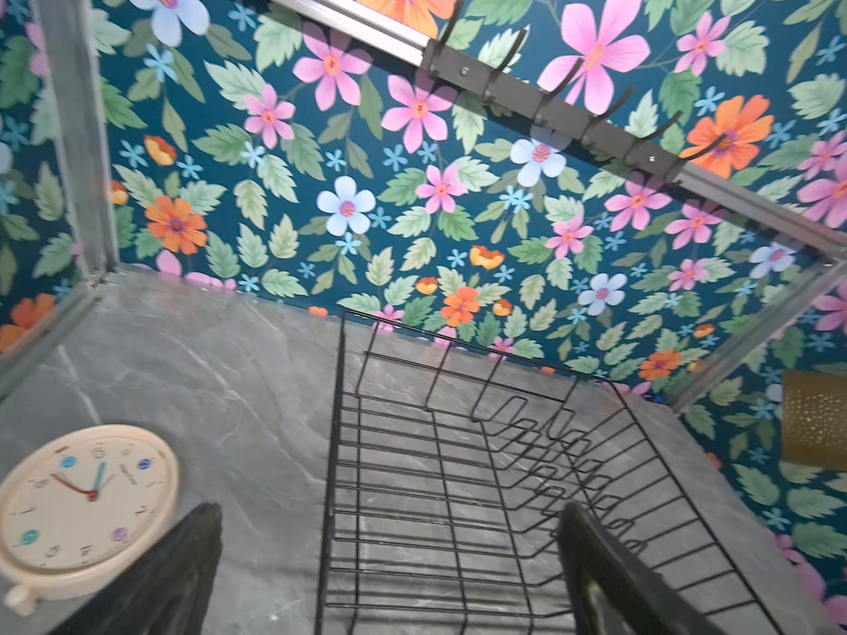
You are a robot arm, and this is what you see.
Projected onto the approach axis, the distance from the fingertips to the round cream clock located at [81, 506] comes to 14cm.
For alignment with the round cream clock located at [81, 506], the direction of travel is left.
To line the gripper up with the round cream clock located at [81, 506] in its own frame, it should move 25cm left and 17cm down.
